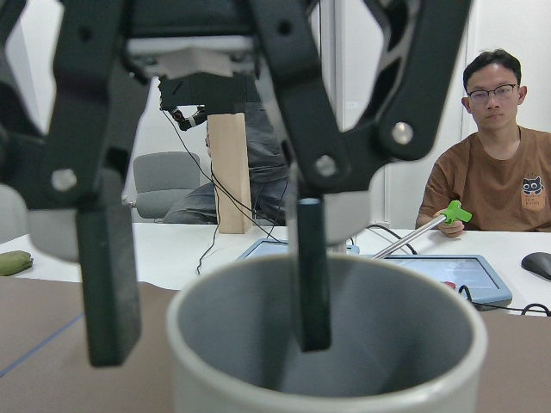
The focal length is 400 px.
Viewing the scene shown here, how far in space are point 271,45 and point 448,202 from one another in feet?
5.004

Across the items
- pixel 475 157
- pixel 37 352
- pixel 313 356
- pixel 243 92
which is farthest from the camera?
pixel 475 157

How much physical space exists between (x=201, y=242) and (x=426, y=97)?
1225 mm

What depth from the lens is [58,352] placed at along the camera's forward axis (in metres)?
0.560

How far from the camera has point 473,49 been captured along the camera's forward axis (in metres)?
2.173

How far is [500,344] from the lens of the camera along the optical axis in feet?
1.716

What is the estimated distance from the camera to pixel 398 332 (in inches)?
5.24

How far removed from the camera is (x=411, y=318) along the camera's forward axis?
129 mm

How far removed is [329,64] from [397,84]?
0.484m

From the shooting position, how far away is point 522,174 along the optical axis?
1.356 m

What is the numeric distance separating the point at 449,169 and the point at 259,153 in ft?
2.377

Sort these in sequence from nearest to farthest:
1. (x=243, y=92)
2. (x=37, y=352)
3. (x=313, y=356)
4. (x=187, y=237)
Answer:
1. (x=313, y=356)
2. (x=37, y=352)
3. (x=243, y=92)
4. (x=187, y=237)

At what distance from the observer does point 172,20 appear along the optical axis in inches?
3.62

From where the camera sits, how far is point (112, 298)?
0.099 m

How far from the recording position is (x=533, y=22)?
208.5 centimetres

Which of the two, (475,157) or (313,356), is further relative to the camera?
(475,157)

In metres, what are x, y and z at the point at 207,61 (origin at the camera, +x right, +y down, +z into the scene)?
(-0.018, -0.037, 0.102)

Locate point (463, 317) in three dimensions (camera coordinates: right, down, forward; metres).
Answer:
(0.052, 0.031, 0.110)

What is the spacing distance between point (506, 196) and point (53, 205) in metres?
1.534

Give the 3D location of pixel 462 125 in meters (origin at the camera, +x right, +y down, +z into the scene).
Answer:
(1.075, -0.463, 2.299)

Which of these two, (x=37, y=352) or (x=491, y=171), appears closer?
(x=37, y=352)

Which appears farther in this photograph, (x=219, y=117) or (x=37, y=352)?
(x=219, y=117)

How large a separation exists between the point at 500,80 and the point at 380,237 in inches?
25.30
